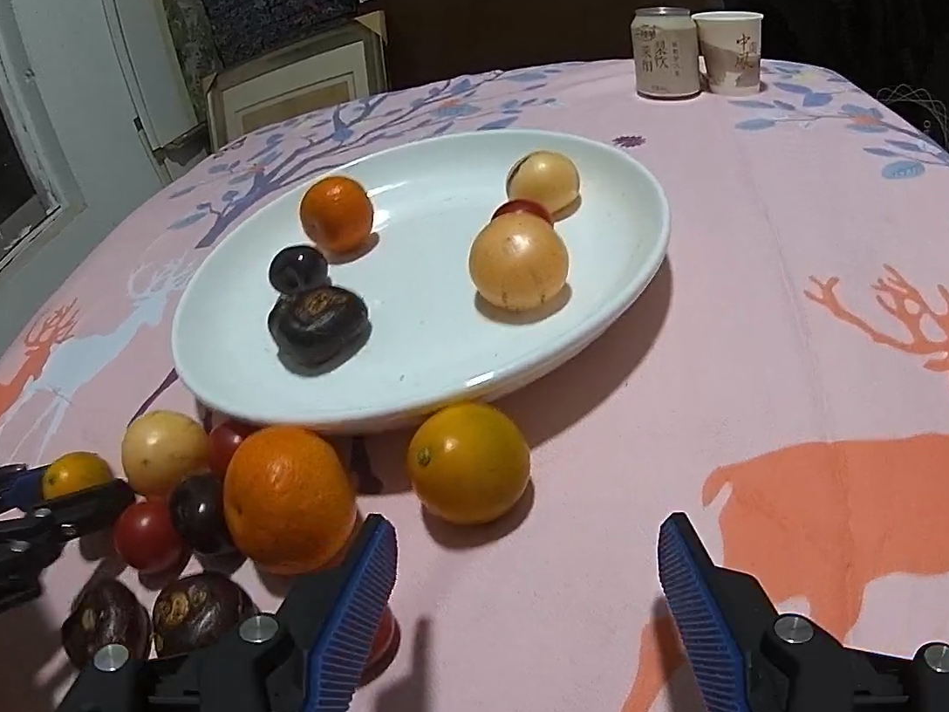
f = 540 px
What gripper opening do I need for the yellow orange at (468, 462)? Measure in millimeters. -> Roughly 36 millimeters.
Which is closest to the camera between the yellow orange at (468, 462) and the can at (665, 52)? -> The yellow orange.
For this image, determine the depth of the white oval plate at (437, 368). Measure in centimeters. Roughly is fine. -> Roughly 22 centimeters.
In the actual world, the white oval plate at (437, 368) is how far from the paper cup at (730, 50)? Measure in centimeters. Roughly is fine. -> Roughly 44 centimeters.
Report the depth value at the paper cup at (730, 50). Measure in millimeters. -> Roughly 414 millimeters.
